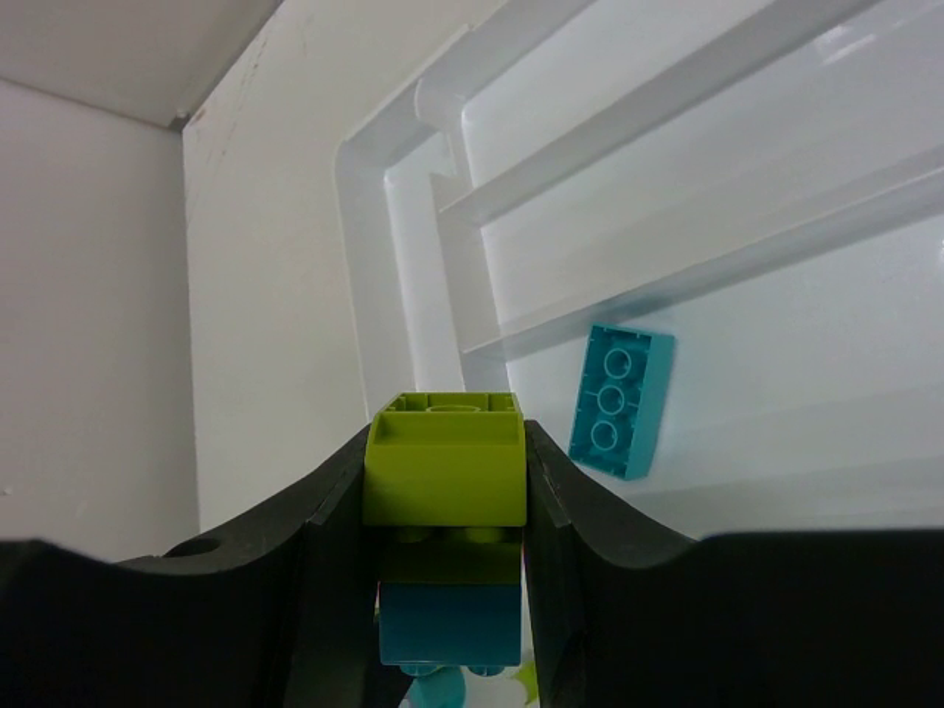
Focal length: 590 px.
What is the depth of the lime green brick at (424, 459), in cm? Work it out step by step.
Actual size ≈ 3.1 cm
Edge pixels: (366, 459), (524, 459)
Size in the image = 524 − 366 = 158 px
Depth = focal length × actual size ÷ size in the image = 590 × 3.1 ÷ 158 = 11.6 cm
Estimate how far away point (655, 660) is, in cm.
4.6
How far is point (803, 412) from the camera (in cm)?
21.8
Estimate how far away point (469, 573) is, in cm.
12.3
